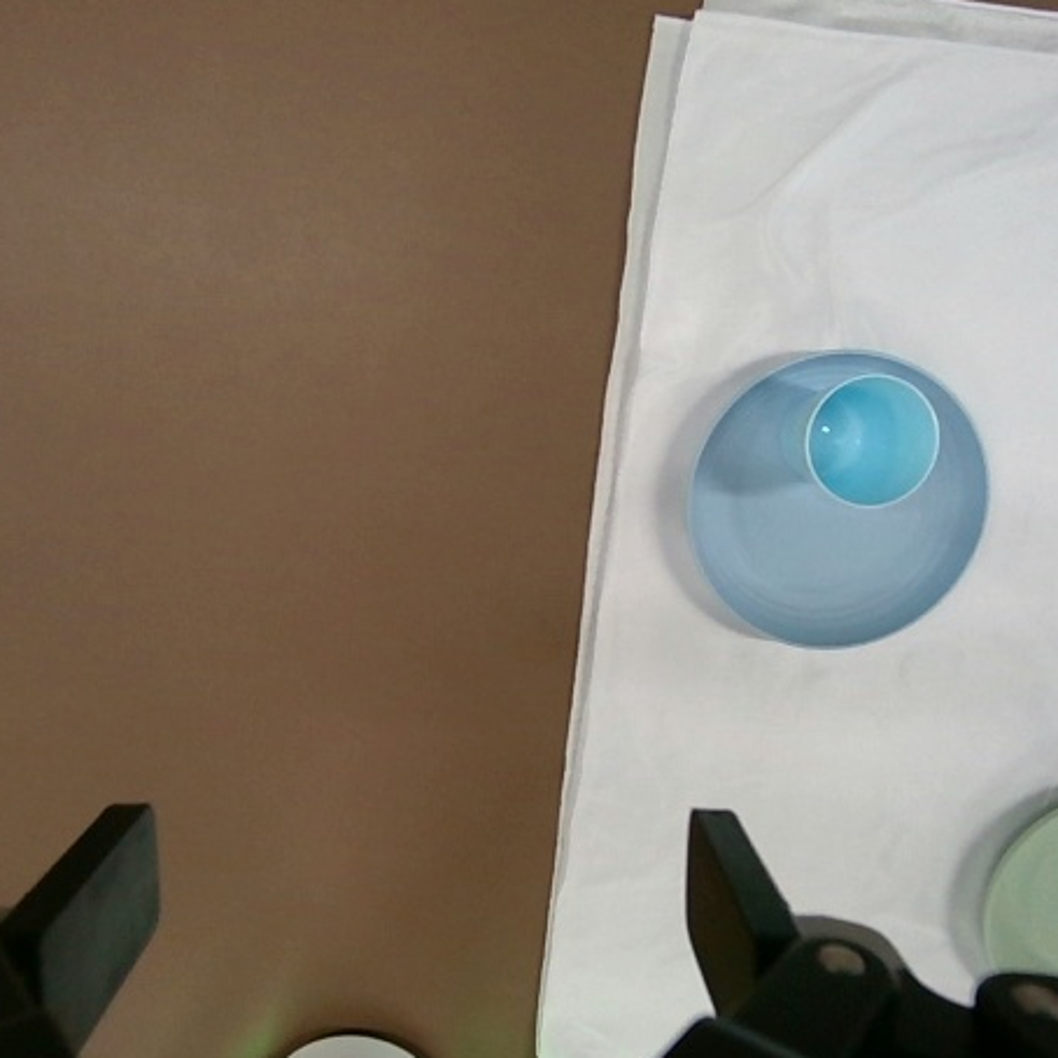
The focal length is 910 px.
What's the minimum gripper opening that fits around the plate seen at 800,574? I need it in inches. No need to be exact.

8

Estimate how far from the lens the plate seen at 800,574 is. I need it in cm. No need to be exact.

61

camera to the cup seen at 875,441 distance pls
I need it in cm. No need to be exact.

57

